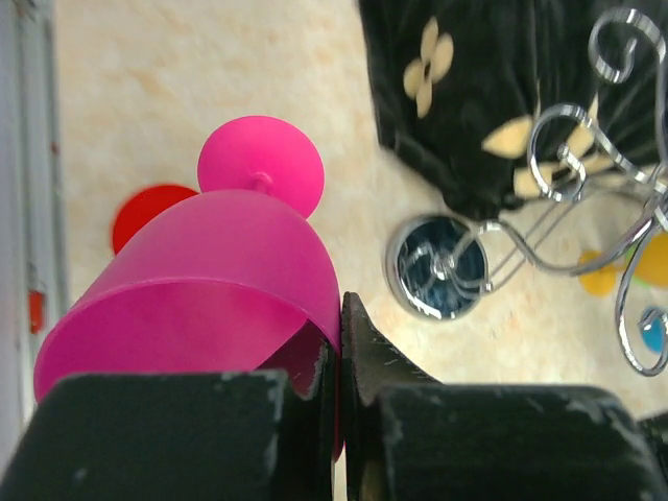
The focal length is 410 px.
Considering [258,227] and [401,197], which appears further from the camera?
[401,197]

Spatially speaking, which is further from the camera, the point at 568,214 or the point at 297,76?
the point at 568,214

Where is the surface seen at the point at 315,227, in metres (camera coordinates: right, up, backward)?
(-0.030, 0.031, -0.526)

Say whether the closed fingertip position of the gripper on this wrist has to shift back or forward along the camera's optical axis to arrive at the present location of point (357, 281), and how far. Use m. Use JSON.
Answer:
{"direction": "forward", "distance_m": 0.379}

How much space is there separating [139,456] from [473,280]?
558 millimetres

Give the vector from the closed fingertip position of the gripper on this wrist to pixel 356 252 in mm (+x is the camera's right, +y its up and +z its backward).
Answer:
(21, 18, -386)

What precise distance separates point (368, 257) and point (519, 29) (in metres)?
0.315

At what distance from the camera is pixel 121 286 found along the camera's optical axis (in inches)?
3.61

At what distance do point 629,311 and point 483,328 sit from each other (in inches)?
10.76

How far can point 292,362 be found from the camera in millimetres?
85

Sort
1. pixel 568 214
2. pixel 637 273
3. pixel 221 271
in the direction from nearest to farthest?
pixel 221 271 → pixel 637 273 → pixel 568 214

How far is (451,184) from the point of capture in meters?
0.541

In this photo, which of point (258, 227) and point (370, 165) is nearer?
point (258, 227)

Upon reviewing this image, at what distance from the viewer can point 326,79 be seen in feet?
1.864

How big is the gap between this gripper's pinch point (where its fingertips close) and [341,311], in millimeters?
24

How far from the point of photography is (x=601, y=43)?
453mm

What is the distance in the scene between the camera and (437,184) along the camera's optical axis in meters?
0.548

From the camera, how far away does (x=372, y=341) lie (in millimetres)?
98

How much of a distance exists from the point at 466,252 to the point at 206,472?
558mm

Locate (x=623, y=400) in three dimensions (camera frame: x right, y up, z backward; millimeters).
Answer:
(430, -226, -611)

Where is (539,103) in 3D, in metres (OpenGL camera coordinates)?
(0.224, 0.165, -0.453)

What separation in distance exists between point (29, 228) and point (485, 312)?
576mm

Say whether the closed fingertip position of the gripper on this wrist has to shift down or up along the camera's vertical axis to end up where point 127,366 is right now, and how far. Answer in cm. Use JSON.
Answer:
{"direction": "down", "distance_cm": 1.8}

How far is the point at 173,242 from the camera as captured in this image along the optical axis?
105 mm

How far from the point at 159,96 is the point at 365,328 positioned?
1.649 ft

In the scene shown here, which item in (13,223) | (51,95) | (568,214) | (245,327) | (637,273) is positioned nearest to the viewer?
(245,327)

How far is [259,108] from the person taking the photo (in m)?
0.534
